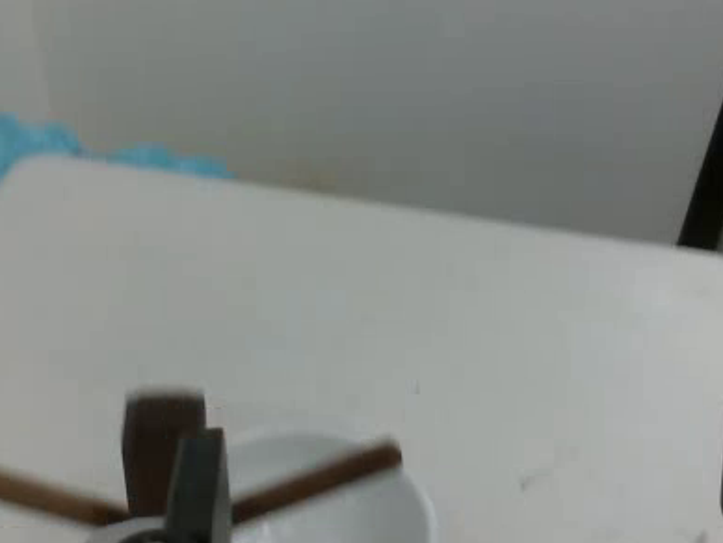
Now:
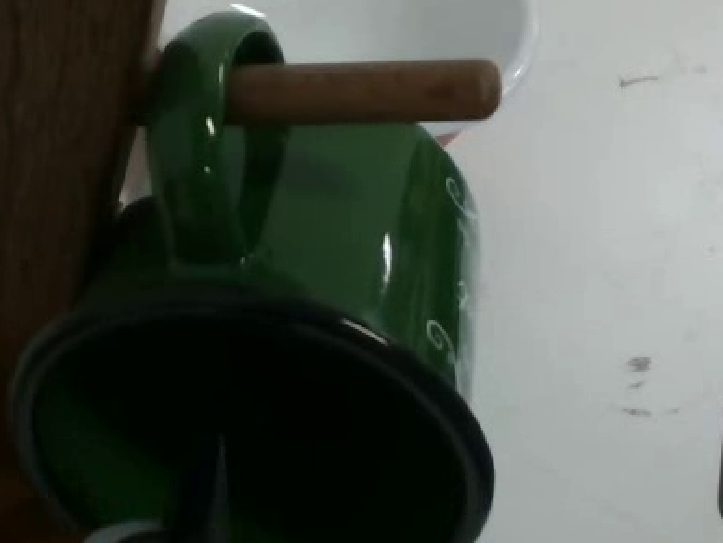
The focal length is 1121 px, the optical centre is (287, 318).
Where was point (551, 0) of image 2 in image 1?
[459, 445]
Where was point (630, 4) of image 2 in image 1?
[514, 423]
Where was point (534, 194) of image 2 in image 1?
out of view
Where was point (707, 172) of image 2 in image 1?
[597, 534]
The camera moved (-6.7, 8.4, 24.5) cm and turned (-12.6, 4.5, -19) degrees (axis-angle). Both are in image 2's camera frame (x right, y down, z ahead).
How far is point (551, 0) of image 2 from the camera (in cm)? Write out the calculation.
In image 1: (459, 445)
Lens distortion: small
Corrected for the turn = (459, 445) rotated by (12.6, -4.5, 19) degrees = (361, 236)
Shift in y = 236 − 0 = 236 px
Pixels from centre = 236 − 318 = -82 px
Depth = (focal length × move down − pixels from centre × move ahead) ÷ shift = (1121 × 8.4 − (-82) × 24.5) ÷ 236 = (9416.4 − (-2009)) ÷ 236 = 11425.4 ÷ 236 = 48.4 cm
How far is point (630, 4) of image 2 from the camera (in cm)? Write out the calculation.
In image 1: (514, 423)
Lens distortion: small
Corrected for the turn = (514, 423) rotated by (12.6, -4.5, 19) degrees = (419, 233)
Shift in y = 233 − 4 = 229 px
Pixels from centre = 233 − 318 = -85 px
Depth = (focal length × move down − pixels from centre × move ahead) ÷ shift = (1121 × 8.4 − (-85) × 24.5) ÷ 229 = (9416.4 − (-2082.5)) ÷ 229 = 11498.9 ÷ 229 = 50.2 cm
